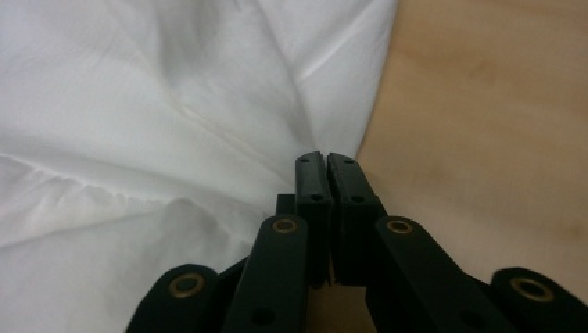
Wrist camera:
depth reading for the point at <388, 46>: 0.148 meters
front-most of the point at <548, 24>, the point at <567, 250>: The point at <567, 250>
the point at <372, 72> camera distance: 0.140 meters
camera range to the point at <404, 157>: 0.123 meters
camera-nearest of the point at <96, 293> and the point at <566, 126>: The point at <96, 293>
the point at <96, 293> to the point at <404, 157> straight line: 0.116 meters
